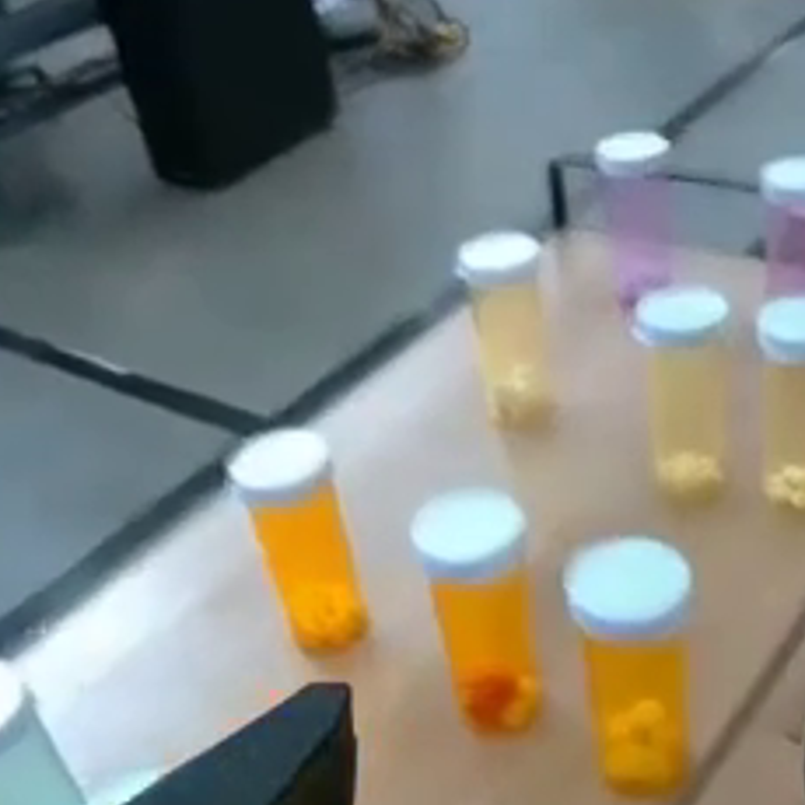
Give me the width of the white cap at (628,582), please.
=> about 1.0 inches
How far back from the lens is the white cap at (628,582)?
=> about 9.3 inches
